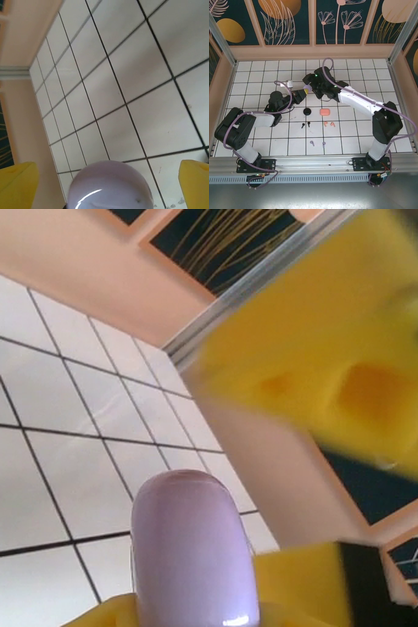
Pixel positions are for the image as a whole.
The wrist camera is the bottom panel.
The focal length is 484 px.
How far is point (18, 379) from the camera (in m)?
0.41
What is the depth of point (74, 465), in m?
0.40
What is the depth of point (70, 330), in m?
0.55
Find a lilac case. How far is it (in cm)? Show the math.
Location: (195, 597)
Endpoints: (138, 610), (257, 597)
Apparent span = sqrt((257 - 138)^2 + (610 - 597)^2) = 120 px
Physical span: about 1.9 cm
Depth = focal length * physical span / apparent span = 484 * 1.9 / 120 = 7.7 cm
